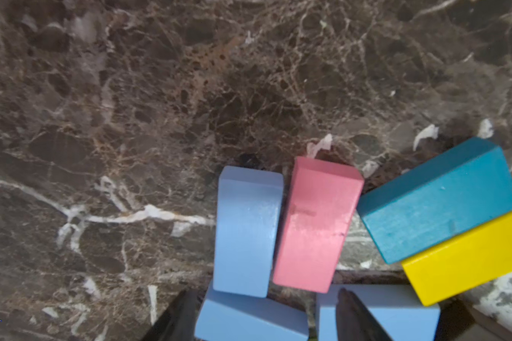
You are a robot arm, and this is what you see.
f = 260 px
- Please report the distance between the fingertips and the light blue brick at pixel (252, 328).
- 2.3 in
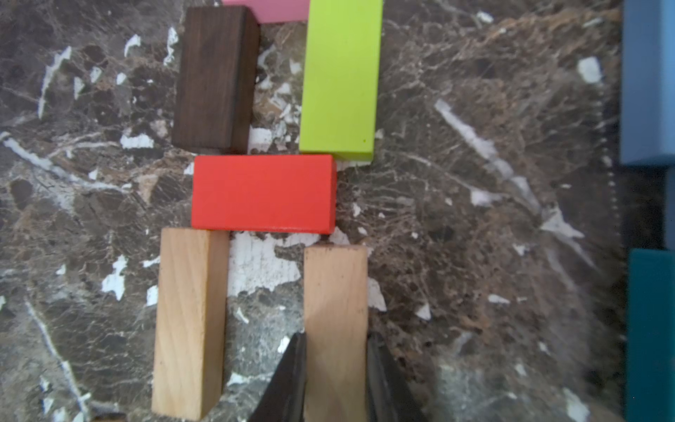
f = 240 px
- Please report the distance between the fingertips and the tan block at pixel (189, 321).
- 2.5 in
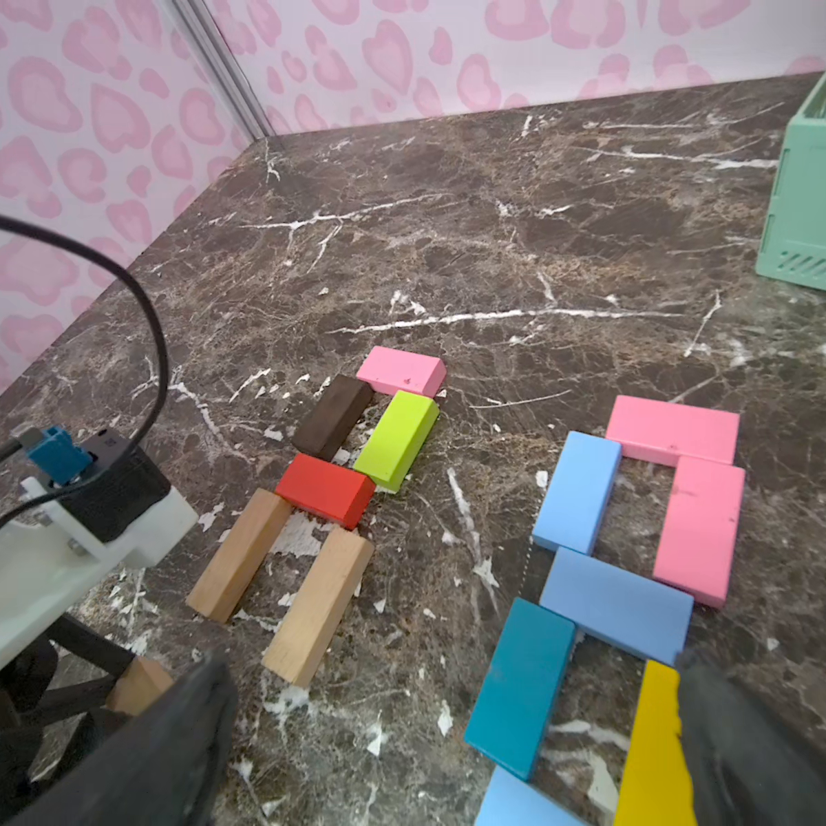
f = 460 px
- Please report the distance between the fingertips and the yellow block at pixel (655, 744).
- 5.1 in
